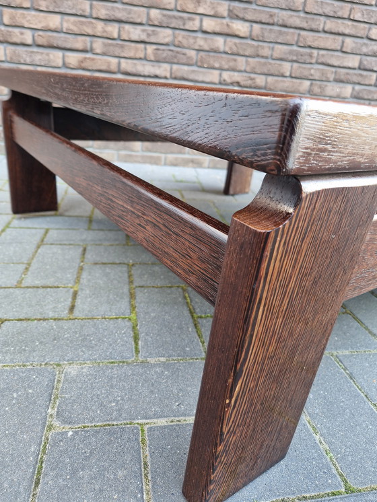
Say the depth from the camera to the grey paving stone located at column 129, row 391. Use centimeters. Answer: 73.0 cm.
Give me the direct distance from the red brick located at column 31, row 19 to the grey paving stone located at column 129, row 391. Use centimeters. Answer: 130.3 cm.
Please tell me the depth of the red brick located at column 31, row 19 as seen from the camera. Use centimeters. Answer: 154.2 cm.
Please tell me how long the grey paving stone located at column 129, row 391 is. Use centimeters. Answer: 21.0 cm.
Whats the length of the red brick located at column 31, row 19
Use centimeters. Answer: 18.1 cm.
